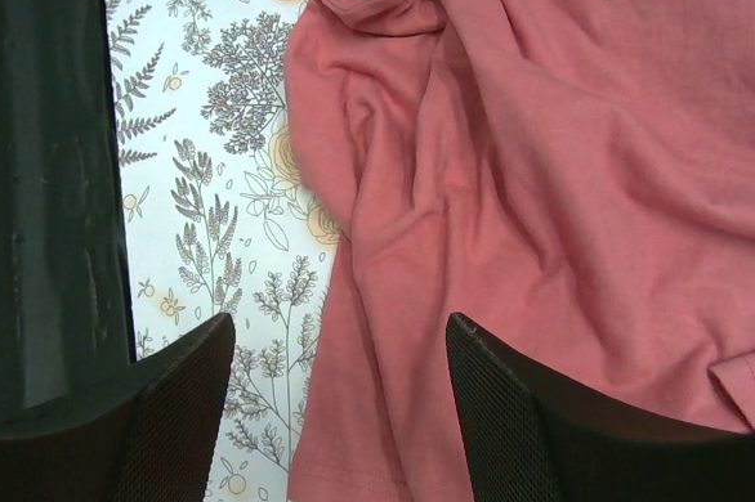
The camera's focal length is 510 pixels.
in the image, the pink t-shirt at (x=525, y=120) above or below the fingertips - above
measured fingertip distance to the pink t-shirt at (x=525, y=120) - 5 in
